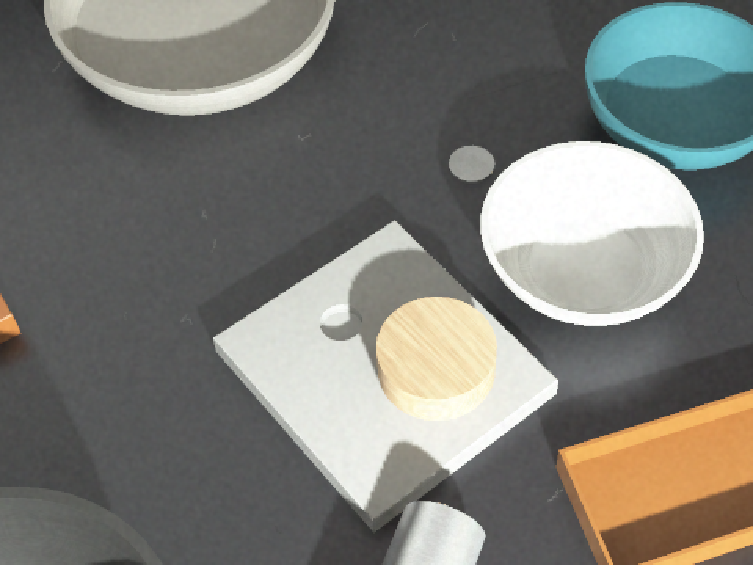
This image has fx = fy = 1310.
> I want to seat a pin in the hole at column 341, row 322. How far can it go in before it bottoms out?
0.2 inches
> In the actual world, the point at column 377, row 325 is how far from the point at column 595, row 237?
4.4 inches
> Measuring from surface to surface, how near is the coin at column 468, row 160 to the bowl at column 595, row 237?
1.1 inches
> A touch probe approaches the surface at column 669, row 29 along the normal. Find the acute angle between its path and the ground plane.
22°
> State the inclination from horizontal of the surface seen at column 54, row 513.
86°
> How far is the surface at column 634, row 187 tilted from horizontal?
57°
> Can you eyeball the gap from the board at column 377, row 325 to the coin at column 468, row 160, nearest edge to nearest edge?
1.7 inches
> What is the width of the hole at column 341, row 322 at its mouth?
0.7 inches
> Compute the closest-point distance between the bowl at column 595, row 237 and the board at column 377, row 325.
0.5 inches
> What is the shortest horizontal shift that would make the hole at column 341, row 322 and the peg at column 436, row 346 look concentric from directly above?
1.8 inches
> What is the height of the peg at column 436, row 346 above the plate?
0.7 inches
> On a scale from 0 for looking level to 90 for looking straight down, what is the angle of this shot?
55°
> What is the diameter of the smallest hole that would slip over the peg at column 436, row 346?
1.9 inches
